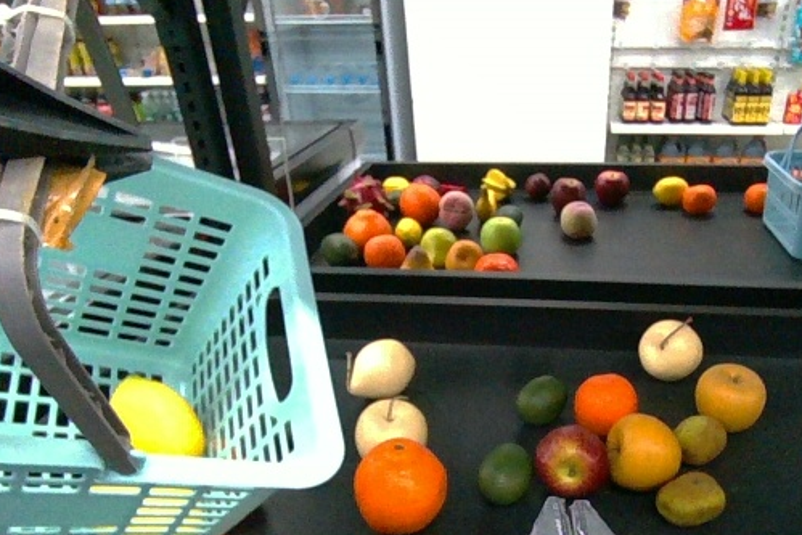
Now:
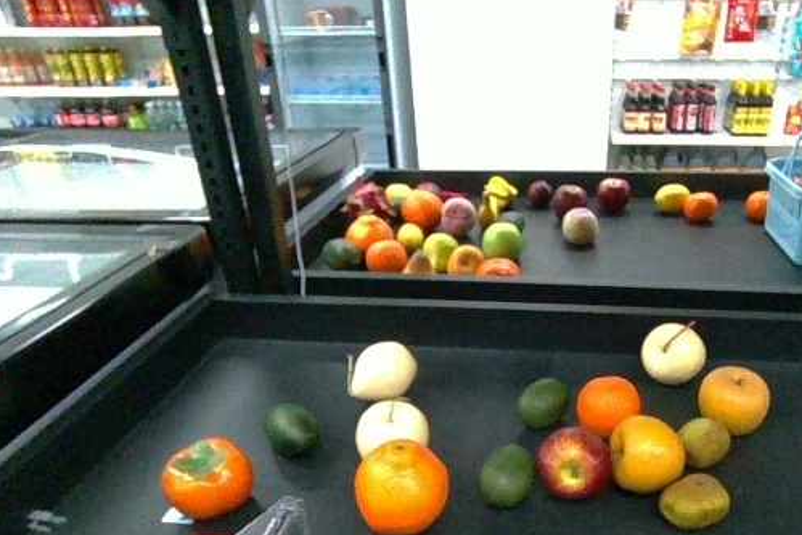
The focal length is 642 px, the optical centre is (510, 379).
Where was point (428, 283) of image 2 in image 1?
[426, 279]
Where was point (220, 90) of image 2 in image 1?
[215, 80]
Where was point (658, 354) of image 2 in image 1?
[655, 351]
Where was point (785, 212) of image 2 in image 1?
[783, 206]
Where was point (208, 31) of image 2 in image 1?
[202, 20]
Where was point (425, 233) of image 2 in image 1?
[423, 228]
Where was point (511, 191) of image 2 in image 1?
[509, 184]
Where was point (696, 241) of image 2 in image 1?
[694, 235]
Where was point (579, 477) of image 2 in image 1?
[576, 476]
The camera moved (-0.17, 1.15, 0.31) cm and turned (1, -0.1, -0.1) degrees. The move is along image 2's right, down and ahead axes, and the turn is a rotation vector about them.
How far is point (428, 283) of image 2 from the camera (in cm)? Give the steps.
Match in image 1: (426, 279)
Lens distortion: small
Corrected for the turn = (426, 279) rotated by (-1, 0.1, 0.1) degrees = (428, 290)
Shift in y = 290 − 283 = 7 px, too small to triangulate
Estimated depth ≈ 105.4 cm
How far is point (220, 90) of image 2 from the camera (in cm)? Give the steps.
Match in image 1: (215, 80)
Lens distortion: small
Corrected for the turn = (215, 80) rotated by (-1, 0.1, 0.1) degrees = (219, 93)
Shift in y = 93 − 90 = 3 px, too small to triangulate
Estimated depth ≈ 89.8 cm
